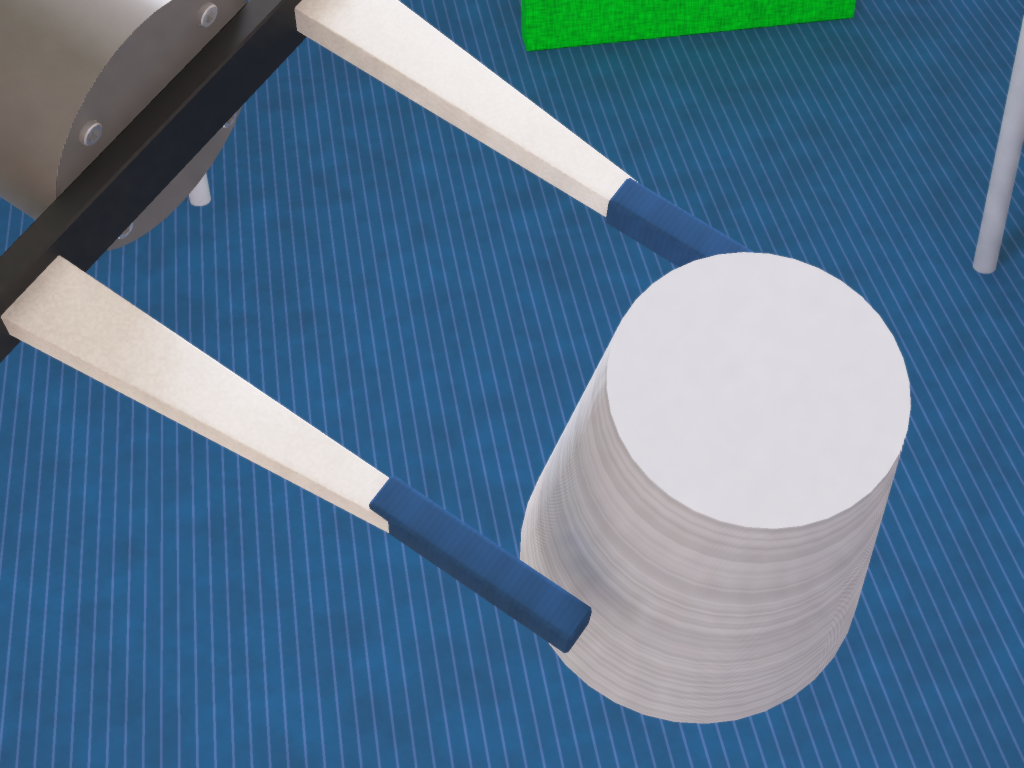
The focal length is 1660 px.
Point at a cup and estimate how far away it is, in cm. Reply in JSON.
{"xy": [723, 487], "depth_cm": 25.9}
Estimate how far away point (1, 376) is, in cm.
197.4
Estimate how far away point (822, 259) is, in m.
2.102
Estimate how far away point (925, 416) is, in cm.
188.3
